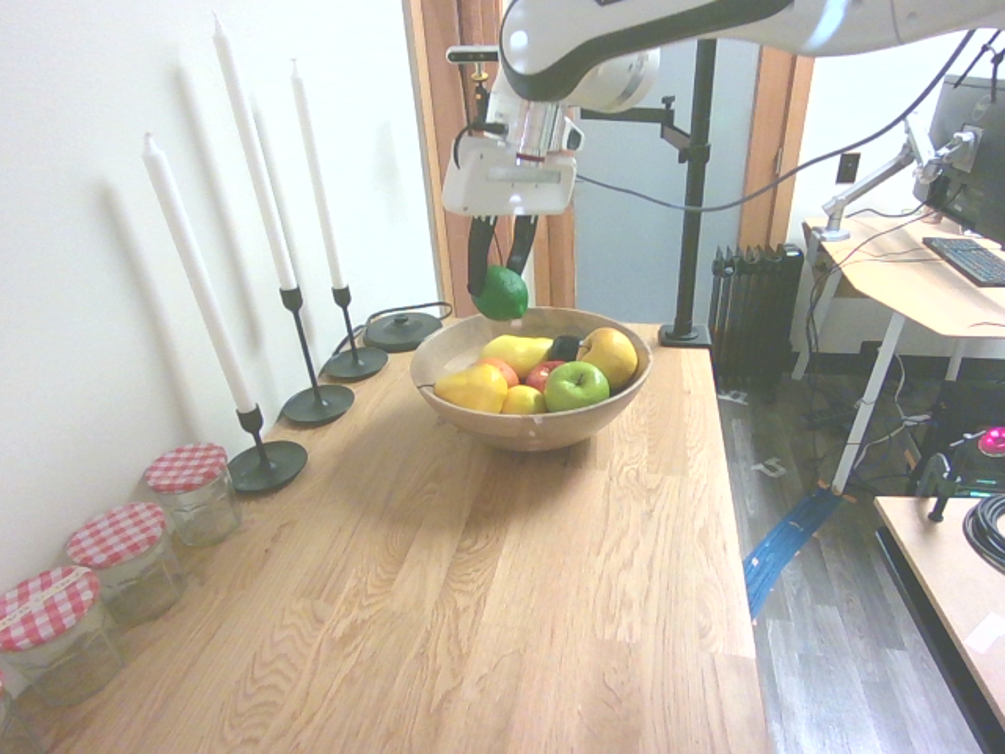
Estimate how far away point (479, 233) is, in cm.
71.7
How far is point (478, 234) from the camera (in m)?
0.720
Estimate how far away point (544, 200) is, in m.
0.757
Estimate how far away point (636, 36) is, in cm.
48.9
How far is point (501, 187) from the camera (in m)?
0.690
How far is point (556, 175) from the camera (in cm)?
76.0
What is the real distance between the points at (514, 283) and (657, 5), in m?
0.373
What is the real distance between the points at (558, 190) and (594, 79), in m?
0.222
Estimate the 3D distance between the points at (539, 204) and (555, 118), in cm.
11.0
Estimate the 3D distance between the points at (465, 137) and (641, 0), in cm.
22.0
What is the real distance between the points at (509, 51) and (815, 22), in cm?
24.1
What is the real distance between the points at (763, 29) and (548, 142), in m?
0.261
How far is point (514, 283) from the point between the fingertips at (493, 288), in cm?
2.9
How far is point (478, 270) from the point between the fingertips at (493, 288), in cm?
4.7
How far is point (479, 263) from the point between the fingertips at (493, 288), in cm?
5.5
